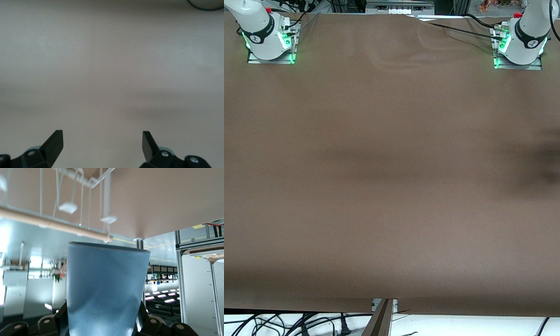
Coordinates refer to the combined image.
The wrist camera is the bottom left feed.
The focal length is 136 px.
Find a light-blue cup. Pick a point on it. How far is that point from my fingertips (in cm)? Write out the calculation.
Where the fingertips would meet: pixel (104, 304), depth ≈ 16.4 cm
Light-blue cup: pixel (104, 290), depth ≈ 9.7 cm
Ahead = object depth - fingertip depth = 9.7 - 16.4 = -6.7 cm
Right of the fingertips ≈ 0.4 cm
Down from the fingertips ≈ -3.6 cm
Total distance = √(ahead² + right² + down²) = √((-6.7)² + 0.4² + (-3.6)²) = 7.6 cm
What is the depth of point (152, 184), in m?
0.375
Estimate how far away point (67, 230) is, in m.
0.228
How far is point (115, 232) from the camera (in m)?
0.790
